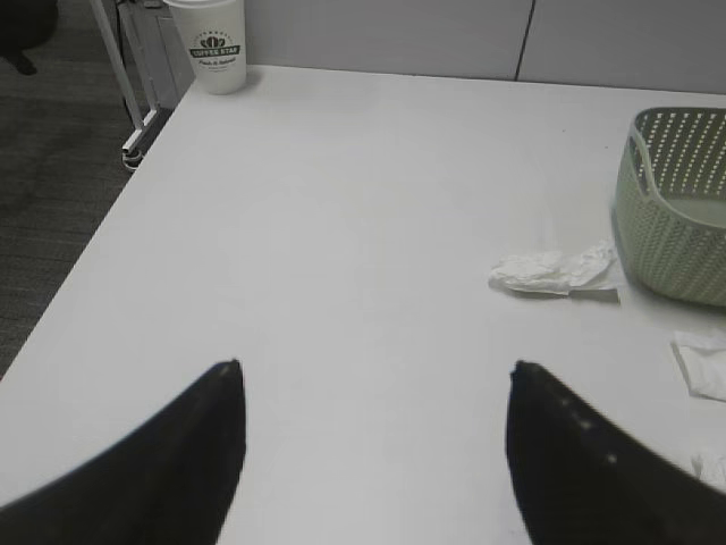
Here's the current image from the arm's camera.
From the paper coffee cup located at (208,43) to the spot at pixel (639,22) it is 19.2 inches.
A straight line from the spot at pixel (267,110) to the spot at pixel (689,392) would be 19.5 inches long.
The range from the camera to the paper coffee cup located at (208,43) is 24.0 inches.
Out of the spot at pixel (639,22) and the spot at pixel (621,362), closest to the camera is the spot at pixel (621,362).
